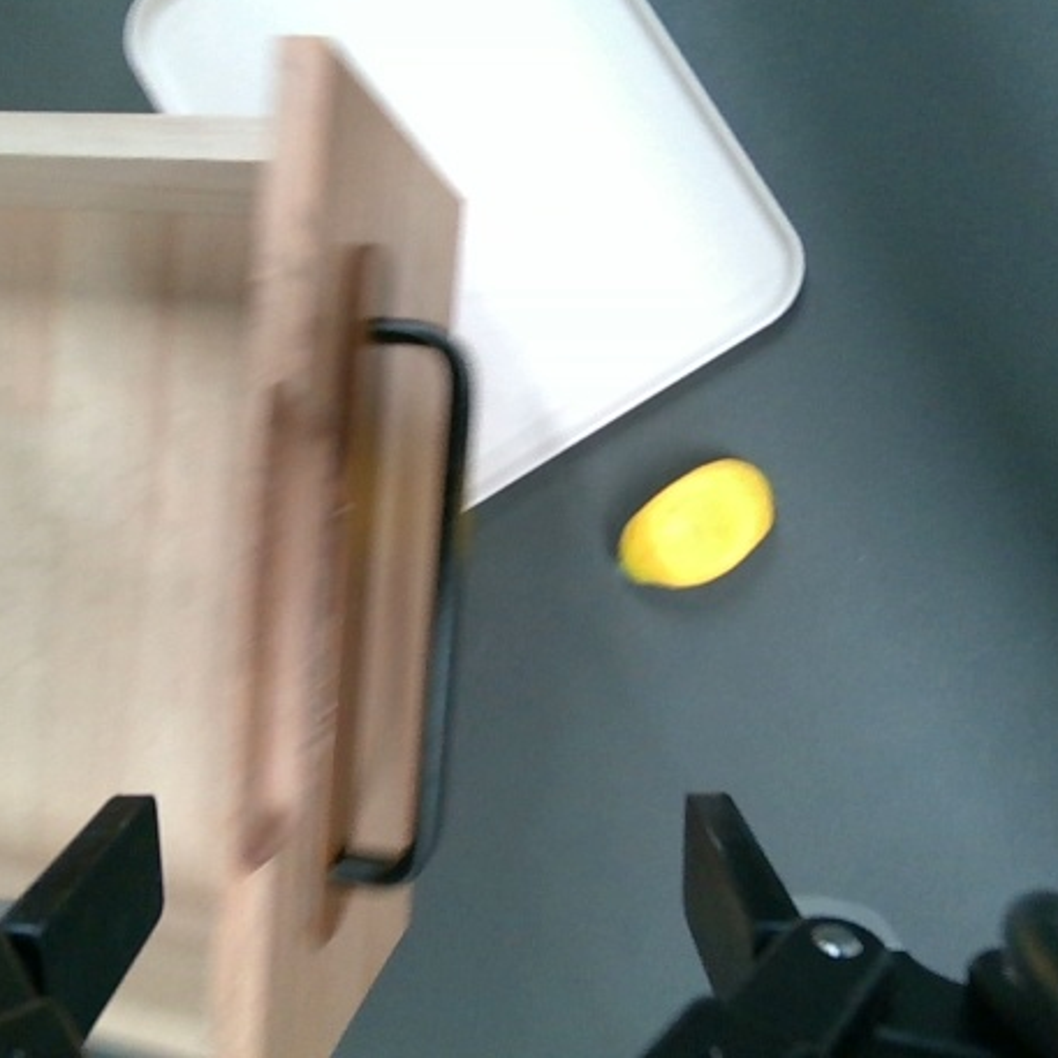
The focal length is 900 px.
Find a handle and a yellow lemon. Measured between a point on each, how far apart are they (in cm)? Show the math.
Handle: pixel (373, 871), depth ≈ 26.1 cm
Yellow lemon: pixel (707, 519), depth ≈ 45.3 cm
Difference in the image plane ≈ 17.9 cm
Depth difference = 45.3 - 26.1 = 19.2 cm
Straight-line distance = sqrt(difference in the image plane^2 + depth difference^2) = sqrt(17.9^2 + 19.2^2) = 26.2 cm
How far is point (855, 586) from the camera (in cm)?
47.4
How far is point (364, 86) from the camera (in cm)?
24.0
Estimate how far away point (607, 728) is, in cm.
51.4
